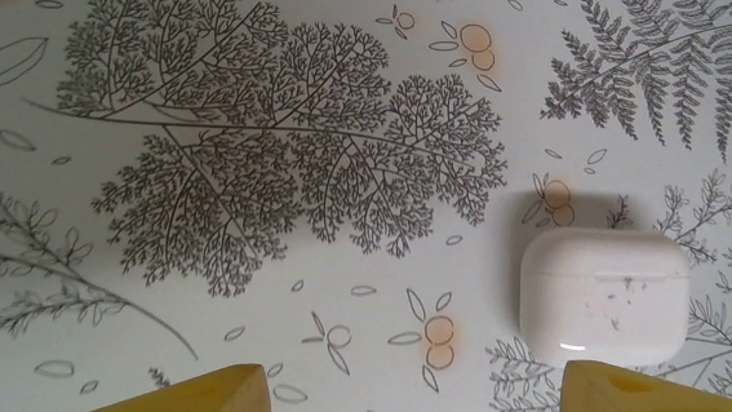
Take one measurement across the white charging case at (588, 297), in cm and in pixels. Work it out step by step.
Real size ≈ 5.5 cm
Endpoints: (519, 297), (688, 297)
Size in the image = 688 - 519 = 169 px
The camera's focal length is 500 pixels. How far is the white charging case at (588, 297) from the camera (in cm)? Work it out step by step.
Distance = focal length · real size / size in the image = 500 · 5.5 / 169 = 16.3 cm
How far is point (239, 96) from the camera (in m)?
0.146
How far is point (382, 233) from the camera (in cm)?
15.6
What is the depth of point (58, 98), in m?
0.132
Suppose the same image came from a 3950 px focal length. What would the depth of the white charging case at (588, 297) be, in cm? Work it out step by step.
Distance = focal length · real size / size in the image = 3950 · 5.5 / 169 = 128.6 cm
